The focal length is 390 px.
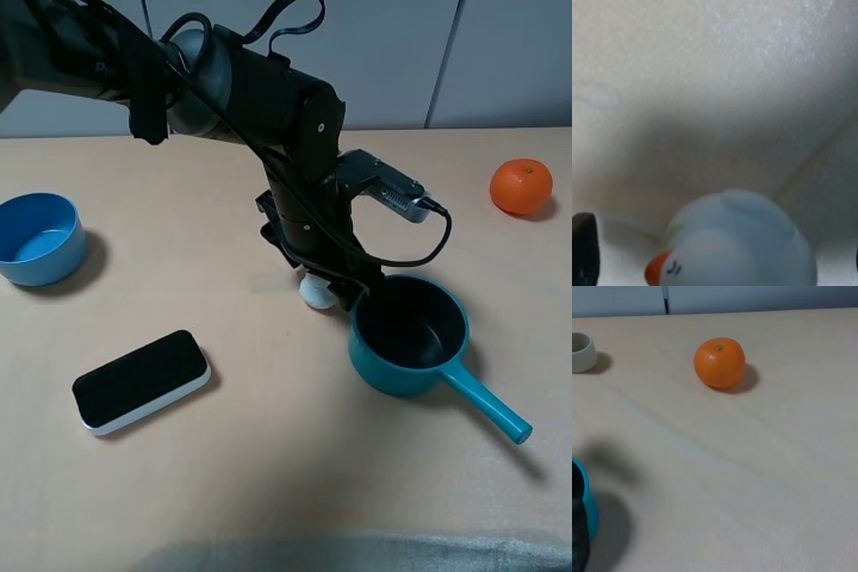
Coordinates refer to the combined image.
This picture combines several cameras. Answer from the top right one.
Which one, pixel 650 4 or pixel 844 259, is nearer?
pixel 650 4

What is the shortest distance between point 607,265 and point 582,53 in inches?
2.95

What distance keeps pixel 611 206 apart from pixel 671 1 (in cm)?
7.3

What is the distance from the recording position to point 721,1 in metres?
0.128

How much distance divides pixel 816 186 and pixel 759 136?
0.093 feet

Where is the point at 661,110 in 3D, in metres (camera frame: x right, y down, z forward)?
(-0.018, -0.011, 0.134)

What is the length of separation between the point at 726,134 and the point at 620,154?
0.037 metres

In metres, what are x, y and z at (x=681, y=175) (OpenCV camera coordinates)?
(-0.012, 0.011, 0.139)

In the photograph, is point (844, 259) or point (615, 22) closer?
point (615, 22)

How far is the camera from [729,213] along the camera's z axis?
0.115 m

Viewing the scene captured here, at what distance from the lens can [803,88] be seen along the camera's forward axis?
0.447ft

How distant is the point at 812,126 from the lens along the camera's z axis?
140 millimetres

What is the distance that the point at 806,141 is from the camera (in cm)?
14.0

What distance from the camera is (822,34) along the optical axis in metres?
0.133

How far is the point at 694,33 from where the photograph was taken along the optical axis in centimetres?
13.0

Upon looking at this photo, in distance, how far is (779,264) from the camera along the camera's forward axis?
0.109 m
